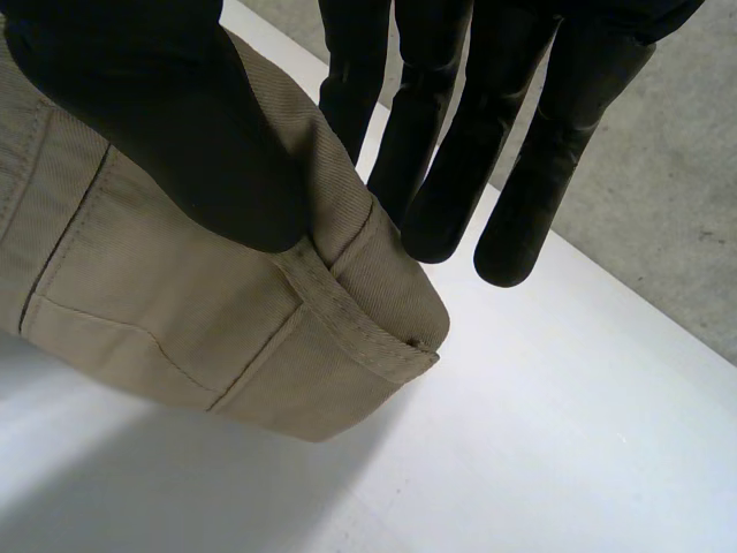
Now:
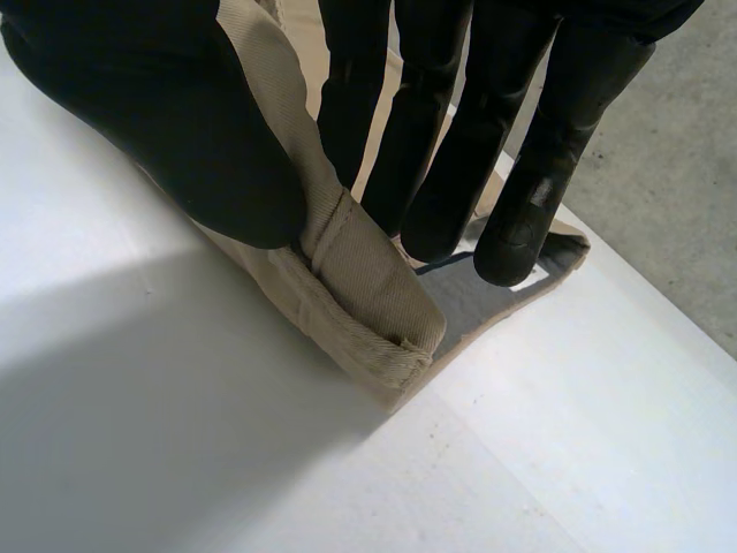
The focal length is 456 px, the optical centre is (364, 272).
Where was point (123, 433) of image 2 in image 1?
out of view
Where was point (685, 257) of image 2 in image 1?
[651, 252]
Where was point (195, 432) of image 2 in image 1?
out of view
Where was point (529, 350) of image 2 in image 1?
[469, 406]
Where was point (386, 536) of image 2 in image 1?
out of view
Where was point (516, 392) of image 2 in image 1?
[450, 464]
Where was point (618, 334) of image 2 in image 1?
[580, 355]
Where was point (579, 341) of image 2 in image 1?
[532, 377]
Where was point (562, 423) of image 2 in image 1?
[504, 489]
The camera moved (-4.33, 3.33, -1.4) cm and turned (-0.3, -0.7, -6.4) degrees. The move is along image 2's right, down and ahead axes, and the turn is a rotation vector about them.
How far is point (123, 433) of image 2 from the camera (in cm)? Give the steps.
Same point in image 1: out of view, so can't triangulate
Depth by eye ≈ 11.7 cm
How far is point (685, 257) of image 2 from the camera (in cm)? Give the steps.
Same point in image 1: (651, 252)
Lens distortion: small
With the camera's turn undone = (651, 252) rotated by (0.3, 0.7, 6.4) degrees = (659, 282)
Disparity in x = 659 - 685 = -26 px
Pixels from centre = 659 - 364 = 295 px
Depth = (focal length × move right - pixels from centre × move ahead) / disparity = (456 × (-4.33) - 295 × (-1.4)) / (-26) = (-1974.48 - (-413)) / (-26) = -1561.48 / (-26) = 60.1 cm
